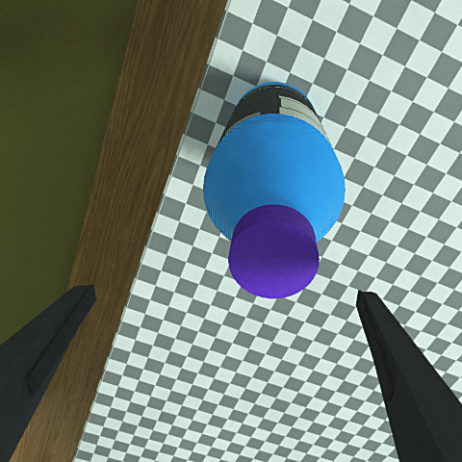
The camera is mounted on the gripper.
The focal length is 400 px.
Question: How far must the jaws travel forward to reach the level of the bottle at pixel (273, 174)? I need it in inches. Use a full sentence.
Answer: In the pointing direction, the distance still to close between the jaws and the bottle at pixel (273, 174) is 2.0 in.

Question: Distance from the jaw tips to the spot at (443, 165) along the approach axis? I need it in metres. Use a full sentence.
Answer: The approach depth from the fingertips to the spot at (443, 165) is about 0.211 m.

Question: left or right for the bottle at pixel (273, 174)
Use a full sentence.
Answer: In the photo, the bottle at pixel (273, 174) is found to the right of the gripper.

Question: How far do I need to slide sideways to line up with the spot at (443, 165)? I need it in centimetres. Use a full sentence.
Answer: The side-to-side move that centers the gripper on the spot at (443, 165) is 15.0 cm to the right.

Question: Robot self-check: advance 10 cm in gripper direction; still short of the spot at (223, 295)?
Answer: Yes

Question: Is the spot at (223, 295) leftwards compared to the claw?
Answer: Yes

